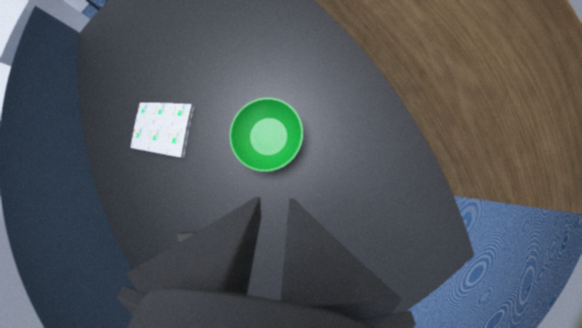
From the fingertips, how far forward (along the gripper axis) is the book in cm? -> 32.3 cm.
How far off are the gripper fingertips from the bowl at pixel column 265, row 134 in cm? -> 31.7 cm.
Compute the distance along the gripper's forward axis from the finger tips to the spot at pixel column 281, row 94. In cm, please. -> 34.9 cm.
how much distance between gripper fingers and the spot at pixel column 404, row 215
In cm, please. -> 37.9 cm.
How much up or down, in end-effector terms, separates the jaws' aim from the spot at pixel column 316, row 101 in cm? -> Up: 1.9 cm.
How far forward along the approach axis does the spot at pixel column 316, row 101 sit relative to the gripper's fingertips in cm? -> 33.8 cm.
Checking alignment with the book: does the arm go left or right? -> Left.
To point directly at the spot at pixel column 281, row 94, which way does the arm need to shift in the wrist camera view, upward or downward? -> Up.
